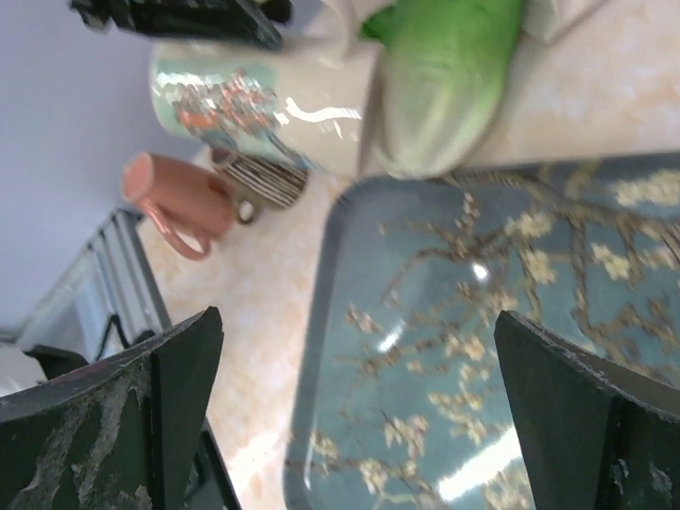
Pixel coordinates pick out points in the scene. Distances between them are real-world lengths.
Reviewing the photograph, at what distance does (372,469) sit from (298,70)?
295 mm

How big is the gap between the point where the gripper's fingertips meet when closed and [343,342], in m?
0.262

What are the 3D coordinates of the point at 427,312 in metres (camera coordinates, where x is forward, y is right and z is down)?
(0.366, 0.071, 0.047)

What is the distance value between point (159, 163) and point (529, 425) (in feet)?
1.477

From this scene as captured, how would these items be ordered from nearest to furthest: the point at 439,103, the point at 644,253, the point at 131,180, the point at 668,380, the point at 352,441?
the point at 668,380
the point at 644,253
the point at 439,103
the point at 352,441
the point at 131,180

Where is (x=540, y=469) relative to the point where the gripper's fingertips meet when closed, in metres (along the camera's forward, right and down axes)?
(-0.039, 0.043, 0.031)

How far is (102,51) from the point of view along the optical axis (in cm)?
52.9

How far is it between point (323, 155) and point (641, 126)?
23.1 centimetres

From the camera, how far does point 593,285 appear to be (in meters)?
0.301

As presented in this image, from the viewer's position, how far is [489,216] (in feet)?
1.174

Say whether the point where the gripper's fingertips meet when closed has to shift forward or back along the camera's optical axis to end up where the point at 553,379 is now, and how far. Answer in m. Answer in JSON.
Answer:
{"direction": "back", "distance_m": 0.047}

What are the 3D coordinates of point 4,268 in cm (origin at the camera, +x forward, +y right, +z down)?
(66.1, -46.2, 1.8)

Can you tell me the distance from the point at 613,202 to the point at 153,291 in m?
0.514

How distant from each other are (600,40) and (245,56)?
0.906 ft

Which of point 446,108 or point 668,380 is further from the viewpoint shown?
point 446,108

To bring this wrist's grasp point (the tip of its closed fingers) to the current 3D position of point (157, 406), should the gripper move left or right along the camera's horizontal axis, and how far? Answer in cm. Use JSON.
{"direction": "left", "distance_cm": 4.7}

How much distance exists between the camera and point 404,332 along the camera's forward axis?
0.373 m

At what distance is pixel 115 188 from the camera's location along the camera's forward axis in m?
0.657

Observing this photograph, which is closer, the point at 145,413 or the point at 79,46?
the point at 145,413

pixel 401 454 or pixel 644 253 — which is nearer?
pixel 644 253

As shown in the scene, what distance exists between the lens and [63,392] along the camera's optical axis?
0.085m

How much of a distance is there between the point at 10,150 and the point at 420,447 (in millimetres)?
559

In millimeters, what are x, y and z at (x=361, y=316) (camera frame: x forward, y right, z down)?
(401, 20, 53)

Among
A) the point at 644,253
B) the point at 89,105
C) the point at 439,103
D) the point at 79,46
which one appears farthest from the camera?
the point at 89,105

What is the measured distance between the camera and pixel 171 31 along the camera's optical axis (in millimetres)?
258

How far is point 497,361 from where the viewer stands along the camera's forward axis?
1.066ft

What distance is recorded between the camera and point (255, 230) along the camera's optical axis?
512 mm
